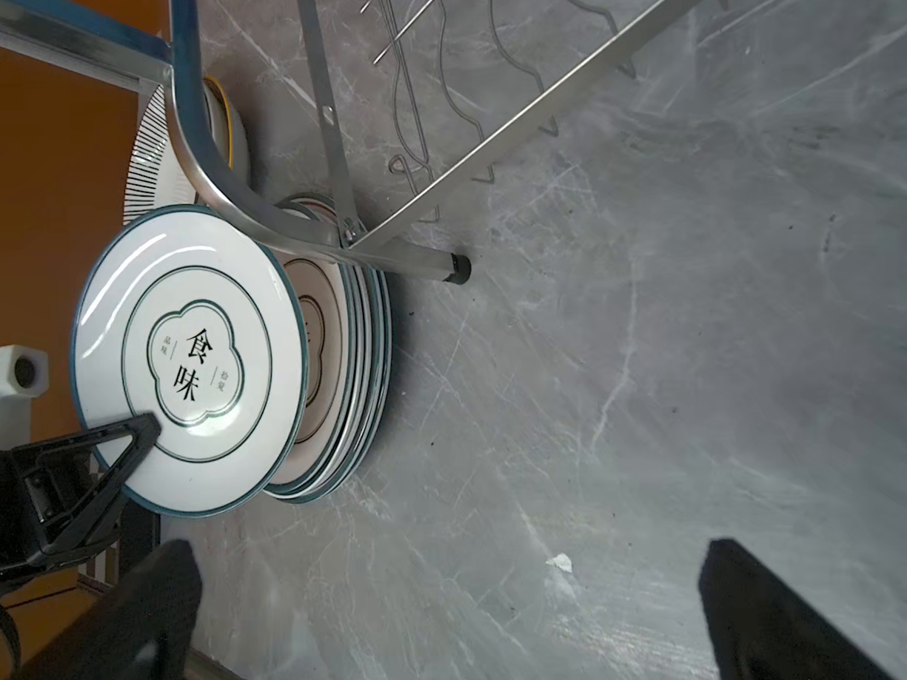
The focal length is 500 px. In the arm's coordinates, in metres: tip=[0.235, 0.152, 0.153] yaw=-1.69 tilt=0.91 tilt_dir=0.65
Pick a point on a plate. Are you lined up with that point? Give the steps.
Plate: at (189, 336)
Going straight down, the gripper lands at: (697, 460)
Error right in the picture ≈ -0.289 m
Error up in the picture ≈ 0.048 m
Picture right, in the arm's axes = (cos(yaw), sin(yaw)) = (cos(-1.69), sin(-1.69)) = (-0.119, -0.993)
Picture up, in the arm's axes = (-sin(yaw), cos(yaw)) = (0.993, -0.119)
Move = error right · picture right + error up · picture up = -0.289 · (-0.119, -0.993) + 0.048 · (0.993, -0.119) = (0.082, 0.281) m
Goal = tip + move = (0.235, 0.152) + (0.082, 0.281) = (0.317, 0.433) m
Distance to move = √(0.082² + 0.281²) = 0.293 m
Lined up (within 0.02 m)? 0.293 ≥ 0.02, so no
